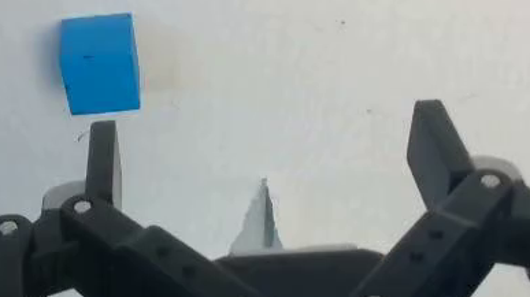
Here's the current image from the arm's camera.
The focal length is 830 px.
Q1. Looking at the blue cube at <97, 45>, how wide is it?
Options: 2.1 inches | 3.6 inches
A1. 2.1 inches

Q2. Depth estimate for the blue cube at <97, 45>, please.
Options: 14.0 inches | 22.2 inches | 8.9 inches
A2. 22.2 inches

